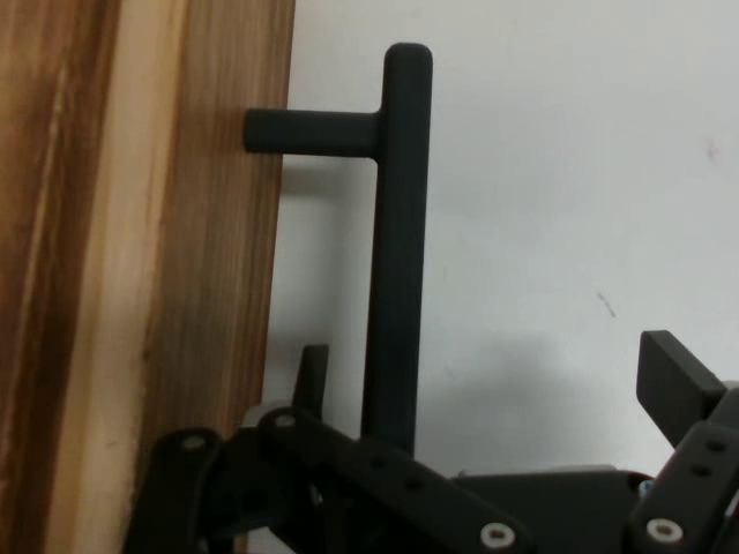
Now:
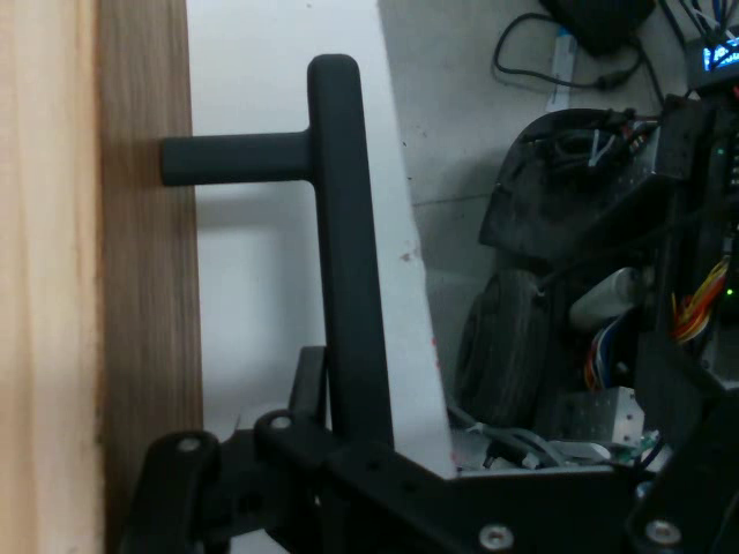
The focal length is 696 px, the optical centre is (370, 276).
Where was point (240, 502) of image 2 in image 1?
moved
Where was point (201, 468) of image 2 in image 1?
on the gripper
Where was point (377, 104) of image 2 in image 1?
out of view
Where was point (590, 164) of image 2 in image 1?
out of view
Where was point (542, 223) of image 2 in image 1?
out of view
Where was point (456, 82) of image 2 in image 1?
out of view
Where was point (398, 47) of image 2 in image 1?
out of view
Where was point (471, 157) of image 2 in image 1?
out of view
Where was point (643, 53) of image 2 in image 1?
out of view
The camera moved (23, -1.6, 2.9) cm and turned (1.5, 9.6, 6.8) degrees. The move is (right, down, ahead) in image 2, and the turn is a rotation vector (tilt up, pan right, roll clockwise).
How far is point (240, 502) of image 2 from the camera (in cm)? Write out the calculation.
Same point in image 1: it moved, so can't triangulate
Depth by eye ≈ 12.6 cm
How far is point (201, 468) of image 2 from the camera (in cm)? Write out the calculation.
Same point in image 1: it moves with the camera, so can't triangulate
Depth by eye ≈ 11.8 cm
